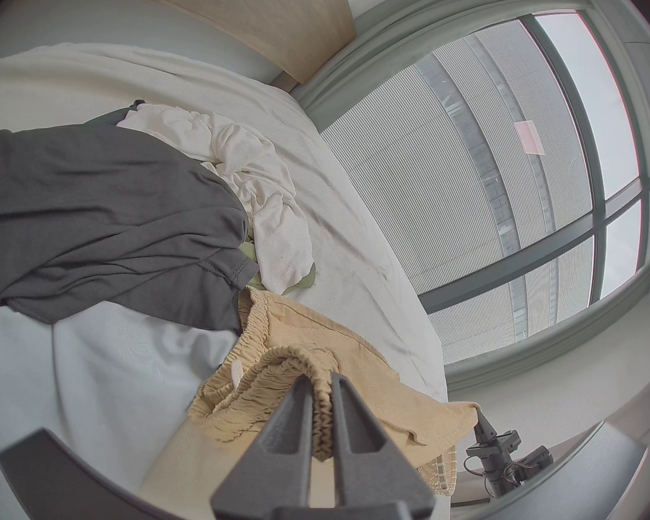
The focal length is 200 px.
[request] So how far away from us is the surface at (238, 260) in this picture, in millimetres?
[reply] Approx. 199 mm.
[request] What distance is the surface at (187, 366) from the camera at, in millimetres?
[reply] Approx. 131 mm.
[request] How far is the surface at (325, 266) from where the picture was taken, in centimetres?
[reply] Approx. 41.4 cm.
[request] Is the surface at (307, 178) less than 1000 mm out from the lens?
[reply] Yes.
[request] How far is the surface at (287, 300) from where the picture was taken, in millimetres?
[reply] Approx. 257 mm.
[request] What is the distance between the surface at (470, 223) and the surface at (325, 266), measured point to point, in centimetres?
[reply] Approx. 119.0 cm.
